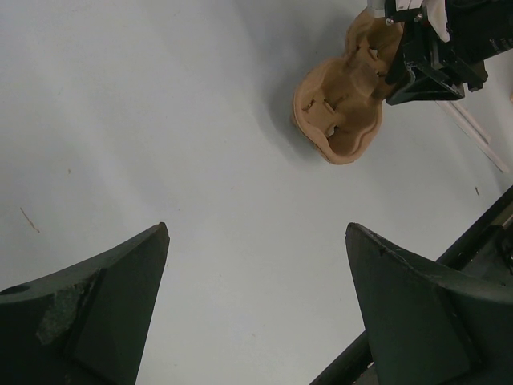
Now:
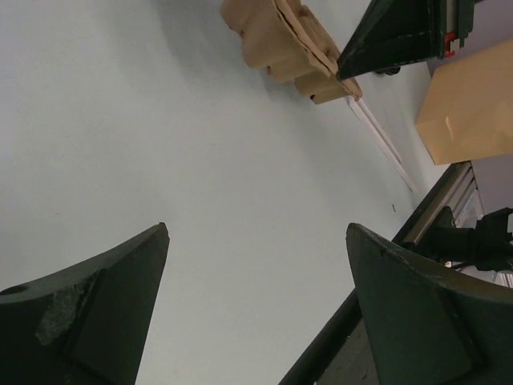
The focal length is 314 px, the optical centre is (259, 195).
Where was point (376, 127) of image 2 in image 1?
[457, 109]
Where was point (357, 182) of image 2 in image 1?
[433, 168]
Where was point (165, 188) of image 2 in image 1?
[252, 187]
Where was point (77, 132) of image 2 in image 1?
[188, 150]
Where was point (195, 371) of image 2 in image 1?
[279, 329]
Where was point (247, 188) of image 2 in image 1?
[320, 182]
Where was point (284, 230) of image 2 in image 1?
[354, 217]
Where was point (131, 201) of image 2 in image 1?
[228, 199]
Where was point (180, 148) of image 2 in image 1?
[263, 154]
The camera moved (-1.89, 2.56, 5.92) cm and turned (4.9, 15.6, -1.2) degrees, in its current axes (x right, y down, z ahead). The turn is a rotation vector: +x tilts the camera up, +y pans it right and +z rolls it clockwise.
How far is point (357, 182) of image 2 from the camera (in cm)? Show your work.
In image 1: (433, 168)
Lens distortion: small
Without the rotation = (433, 168) rotated by (-4.9, -15.6, 1.2) degrees = (334, 199)
Parallax in x = 334 - 357 = -23 px
Pixels from centre = 334 - 259 = 75 px
Depth = (focal length * move right - pixels from centre * move ahead) / parallax = (314 * (-1.89) - 75 * 5.92) / (-23) = (-593.46 - 444) / (-23) = -1037.46 / (-23) = 45.1 cm
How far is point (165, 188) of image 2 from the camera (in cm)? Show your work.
In image 1: (252, 187)
Lens distortion: small
Without the rotation = (252, 187) rotated by (-4.9, -15.6, 1.2) degrees = (164, 213)
Parallax in y = 213 - 188 = 25 px
Pixels from centre = 213 - 195 = 18 px
Depth = (focal length * move down - pixels from centre * move ahead) / parallax = (314 * 2.56 - 18 * 5.92) / 25 = (803.84 - 106.56) / 25 = 697.28 / 25 = 27.9 cm
